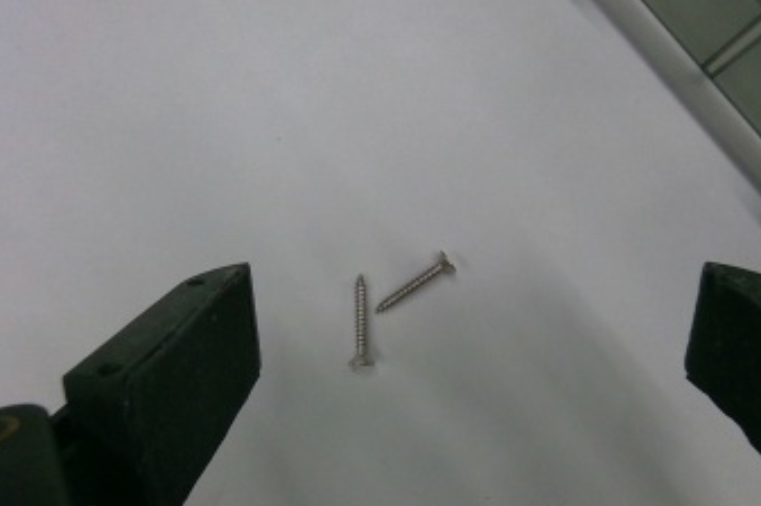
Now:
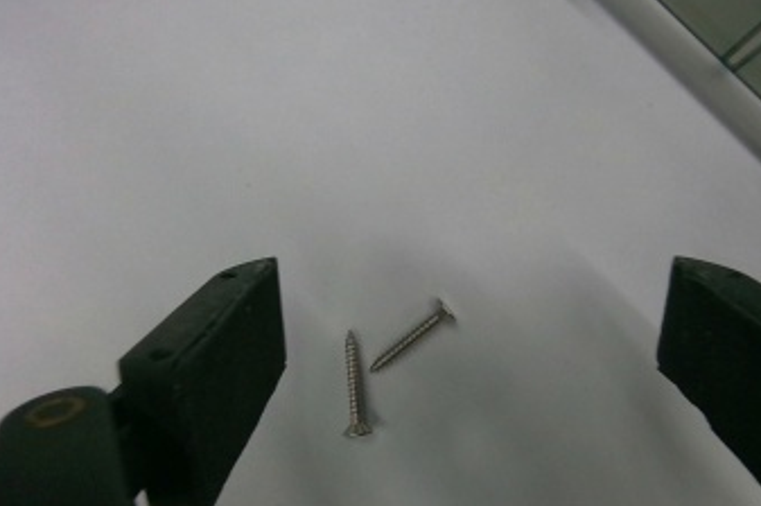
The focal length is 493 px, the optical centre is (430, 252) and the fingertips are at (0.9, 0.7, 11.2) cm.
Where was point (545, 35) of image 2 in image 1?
[550, 32]
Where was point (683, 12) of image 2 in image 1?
[671, 23]
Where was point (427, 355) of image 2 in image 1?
[427, 302]
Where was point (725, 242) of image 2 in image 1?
[695, 231]
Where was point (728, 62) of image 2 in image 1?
[707, 69]
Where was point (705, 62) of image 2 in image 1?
[688, 68]
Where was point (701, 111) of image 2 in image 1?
[680, 111]
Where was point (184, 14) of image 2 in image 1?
out of view
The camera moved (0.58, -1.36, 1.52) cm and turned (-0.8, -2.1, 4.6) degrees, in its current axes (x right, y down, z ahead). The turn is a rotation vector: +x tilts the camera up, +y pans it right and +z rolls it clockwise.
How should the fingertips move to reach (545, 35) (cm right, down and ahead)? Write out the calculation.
Same point in image 1: (550, 32)
Lens distortion: small
Without the rotation = (550, 32) rotated by (0.8, 2.1, -4.6) degrees = (551, 12)
Shift in y = 12 - 35 = -23 px
Pixels from centre = 12 - 252 = -240 px
Depth = (focal length * move down - pixels from centre * move ahead) / shift = (493 * (-1.36) - (-240) * 1.52) / (-23) = (-670.48 - (-364.8)) / (-23) = -305.68 / (-23) = 13.3 cm
Right of the camera = (x - centre x) * depth / focal length = (545 - 430) * 13.3 / 493 = 3.1 cm
Down from the camera = (y - centre y) * depth / focal length = (35 - 252) * 13.3 / 493 = -5.9 cm
Offset = (right, down, depth) - fingertips = (3.1, -5.9, 13.3) - (0.9, 0.7, 11.2) = (2.2, -6.6, 2.1) cm
Between the fingers? no
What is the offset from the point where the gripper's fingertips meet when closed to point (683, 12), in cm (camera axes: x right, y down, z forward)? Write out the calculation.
Same point in image 1: (671, 23)
Lens distortion: small
Without the rotation = (671, 23) rotated by (0.8, 2.1, -4.6) degrees = (675, -10)
Shift in y = -10 - 12 = -22 px
Pixels from centre = -10 - 252 = -262 px
Depth = (focal length * move down - pixels from centre * move ahead) / shift = (493 * (-1.36) - (-262) * 1.52) / (-22) = (-670.48 - (-398.24)) / (-22) = -272.24 / (-22) = 12.4 cm
Right of the camera = (x - centre x) * depth / focal length = (683 - 430) * 12.4 / 493 = 6.4 cm
Down from the camera = (y - centre y) * depth / focal length = (12 - 252) * 12.4 / 493 = -6.0 cm
Offset = (right, down, depth) - fingertips = (6.4, -6.0, 12.4) - (0.9, 0.7, 11.2) = (5.5, -6.7, 1.2) cm
Between the fingers? no
